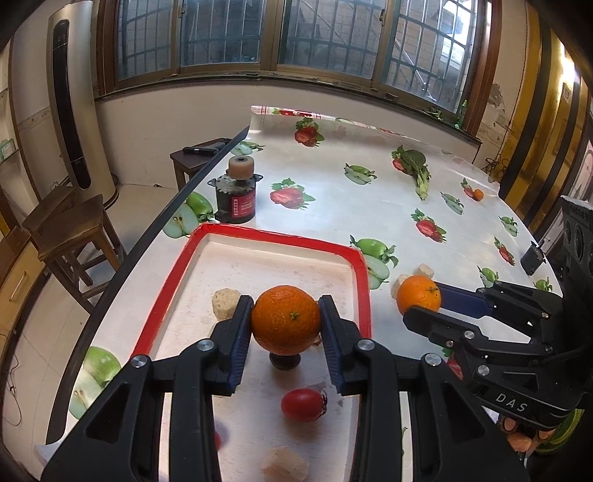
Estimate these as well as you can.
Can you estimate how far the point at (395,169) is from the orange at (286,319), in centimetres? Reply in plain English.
A straight line from the orange at (286,319) to the point at (395,169) would be 56.5 cm long.
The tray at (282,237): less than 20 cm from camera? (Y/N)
N
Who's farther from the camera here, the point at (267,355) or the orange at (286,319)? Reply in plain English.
Of the point at (267,355) and the orange at (286,319), the camera is farther from the point at (267,355).
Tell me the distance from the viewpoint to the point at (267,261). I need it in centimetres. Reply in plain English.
From the viewpoint of this photo, the point at (267,261) is 27.9 cm away.
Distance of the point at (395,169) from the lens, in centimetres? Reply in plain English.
The camera's distance to the point at (395,169) comes out to 53.0 cm.
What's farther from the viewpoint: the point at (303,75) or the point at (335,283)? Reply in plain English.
Comparing how far the point at (303,75) and the point at (335,283) are from the camera, the farther is the point at (303,75).
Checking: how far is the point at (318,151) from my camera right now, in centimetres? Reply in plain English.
The distance from the camera to the point at (318,151) is 52.6 cm.
